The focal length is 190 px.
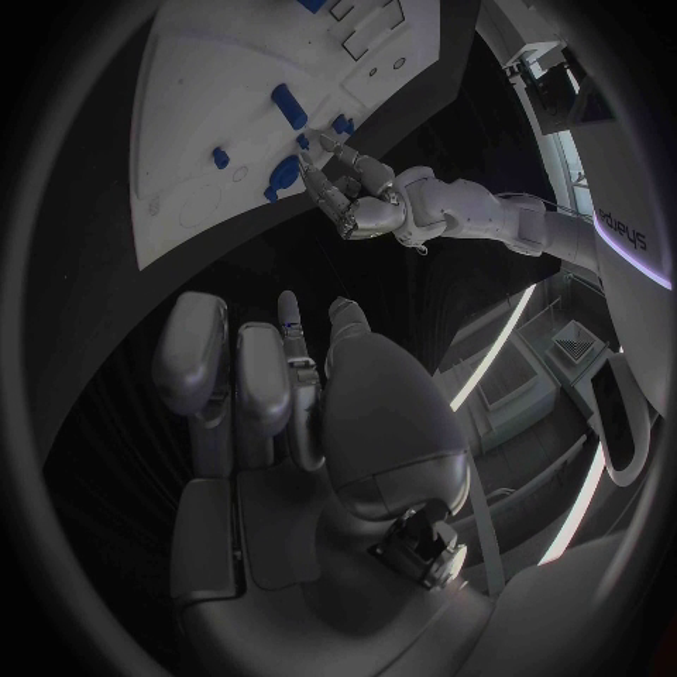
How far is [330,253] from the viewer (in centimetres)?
91.2

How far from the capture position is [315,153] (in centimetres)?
29.1

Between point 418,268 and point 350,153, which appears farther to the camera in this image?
point 418,268

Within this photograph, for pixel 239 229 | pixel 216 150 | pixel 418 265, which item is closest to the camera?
pixel 216 150

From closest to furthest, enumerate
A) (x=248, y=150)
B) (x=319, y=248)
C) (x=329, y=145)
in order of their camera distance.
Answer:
(x=248, y=150) → (x=329, y=145) → (x=319, y=248)

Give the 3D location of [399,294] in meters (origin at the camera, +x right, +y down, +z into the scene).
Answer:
(0.412, -0.223, 1.136)

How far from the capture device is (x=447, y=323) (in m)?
1.41

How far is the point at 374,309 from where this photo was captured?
108.8 centimetres

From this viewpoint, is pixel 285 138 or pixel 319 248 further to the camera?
pixel 319 248

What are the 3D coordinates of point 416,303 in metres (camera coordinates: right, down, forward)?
(0.560, -0.188, 1.208)

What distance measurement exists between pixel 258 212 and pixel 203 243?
131mm

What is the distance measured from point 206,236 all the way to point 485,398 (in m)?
2.95

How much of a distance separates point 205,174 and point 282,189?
0.24 m

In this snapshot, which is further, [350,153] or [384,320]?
[384,320]

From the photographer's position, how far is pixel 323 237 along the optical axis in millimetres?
887

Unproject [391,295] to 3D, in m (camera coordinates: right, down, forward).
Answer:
(0.349, -0.210, 1.114)

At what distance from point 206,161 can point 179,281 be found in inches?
9.53

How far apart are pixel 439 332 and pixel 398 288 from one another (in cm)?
56.6

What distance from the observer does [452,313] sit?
139.3 cm

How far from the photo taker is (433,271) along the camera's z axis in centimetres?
118.2

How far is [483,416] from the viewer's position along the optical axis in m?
1.96

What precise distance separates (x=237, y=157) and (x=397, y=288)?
3.561ft

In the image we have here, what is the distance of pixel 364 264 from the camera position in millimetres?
1003
